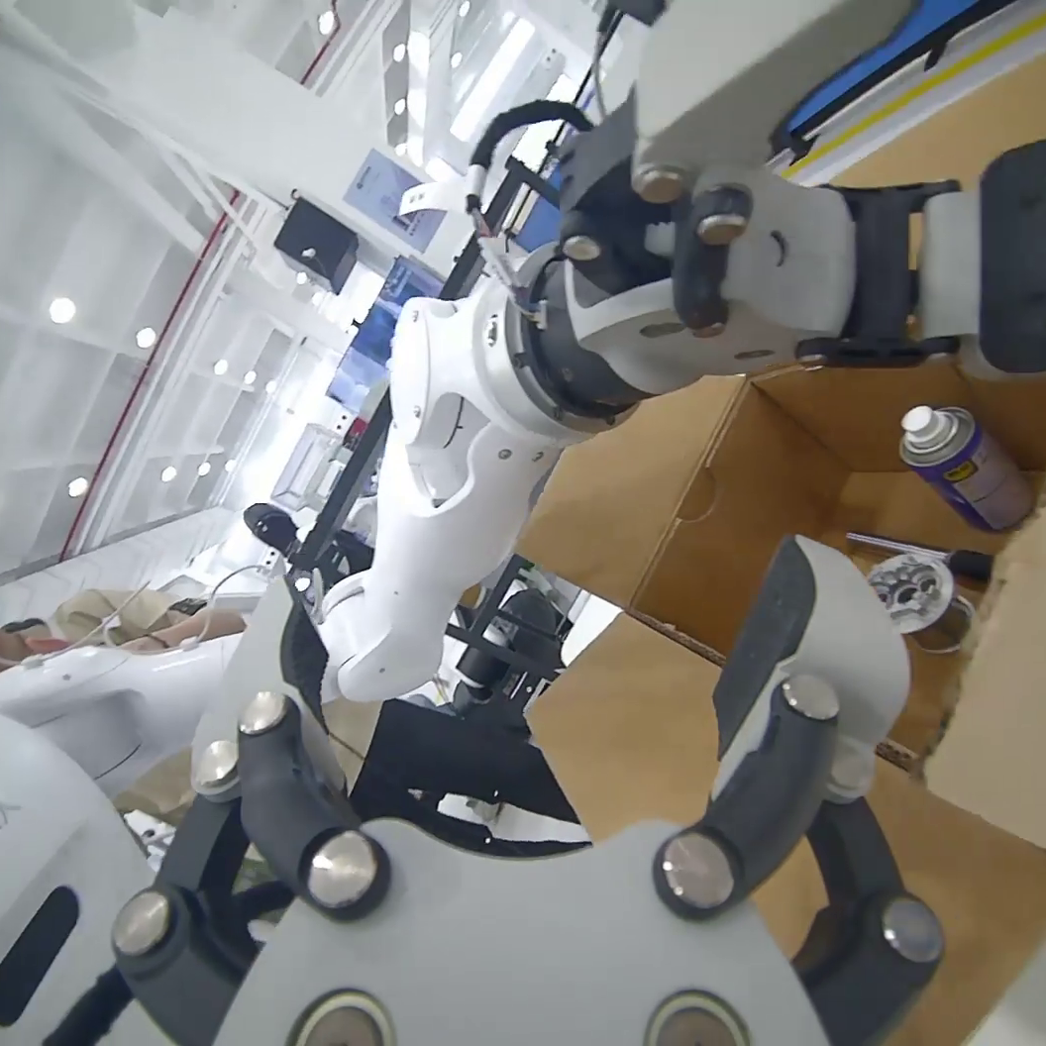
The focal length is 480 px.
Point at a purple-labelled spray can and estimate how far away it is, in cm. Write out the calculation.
Location: (944, 445)
Edge pixels: (939, 492), (992, 438)
Size in the image = √((992 − 939)² + (492 − 438)²) = 76 px
Actual size ≈ 4.1 cm
Distance = focal length × actual size ÷ size in the image = 480 × 4.1 ÷ 76 = 25.9 cm
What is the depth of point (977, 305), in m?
0.117
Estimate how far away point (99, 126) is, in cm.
283.7
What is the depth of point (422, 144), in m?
4.555
